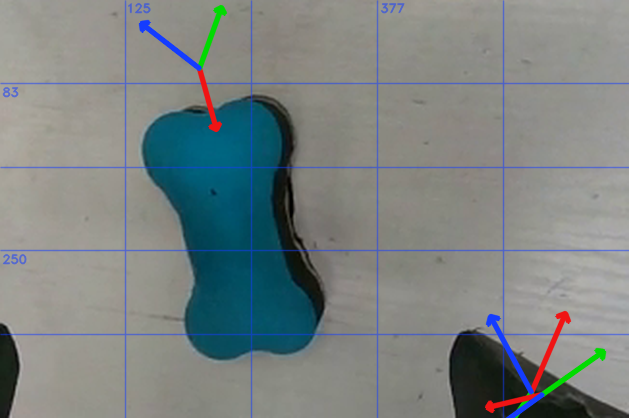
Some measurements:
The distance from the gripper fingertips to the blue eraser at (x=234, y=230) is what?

About 6.4 centimetres.

